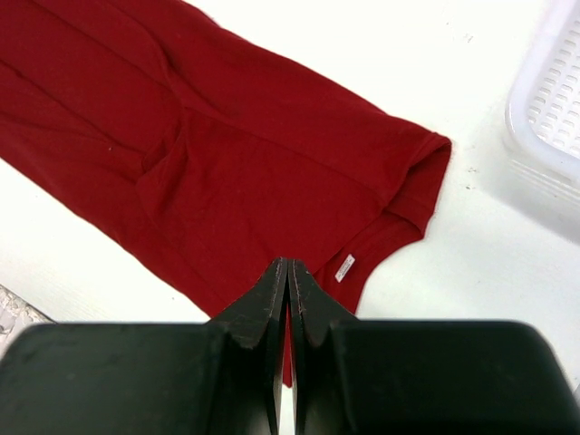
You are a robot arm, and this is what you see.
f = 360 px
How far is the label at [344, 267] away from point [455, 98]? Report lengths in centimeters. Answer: ~19.3 cm
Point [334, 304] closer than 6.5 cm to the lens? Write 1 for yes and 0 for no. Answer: 0
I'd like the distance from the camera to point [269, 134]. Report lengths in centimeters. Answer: ~34.8 cm
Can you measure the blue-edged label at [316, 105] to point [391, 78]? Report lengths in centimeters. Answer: The camera can't see the blue-edged label from here.
